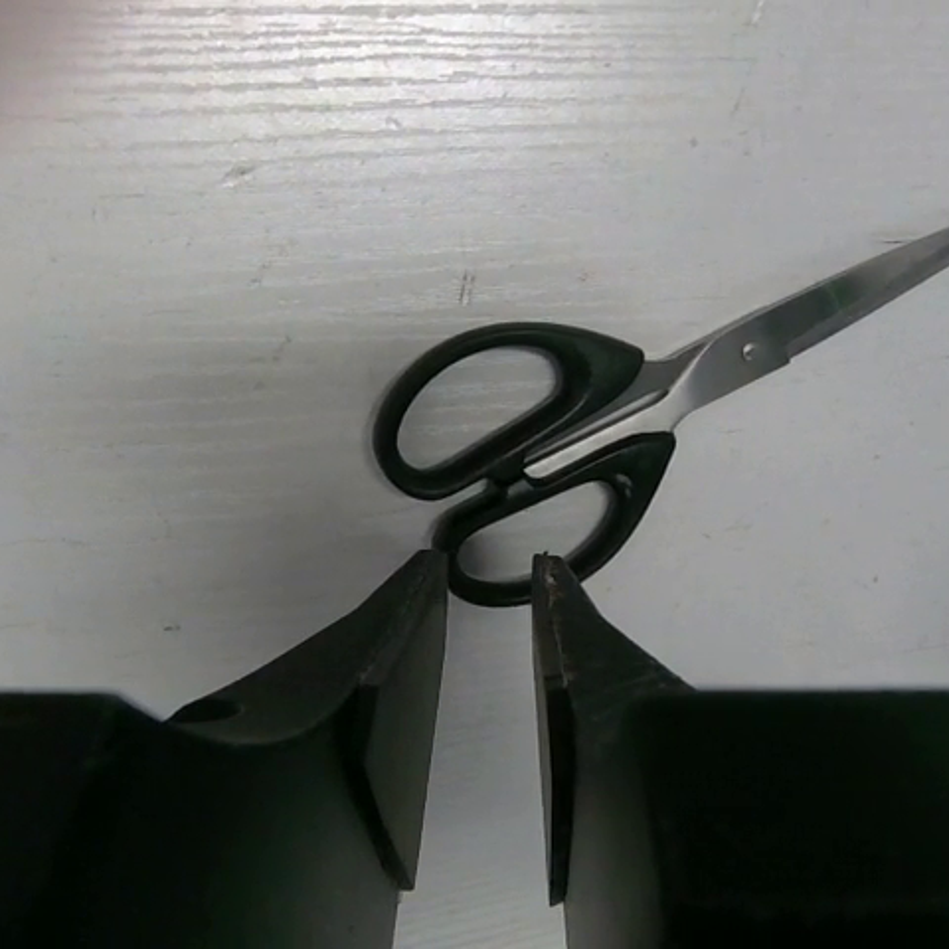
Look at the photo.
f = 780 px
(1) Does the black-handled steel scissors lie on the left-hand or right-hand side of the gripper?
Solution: right
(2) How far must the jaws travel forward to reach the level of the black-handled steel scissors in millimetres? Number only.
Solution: 43
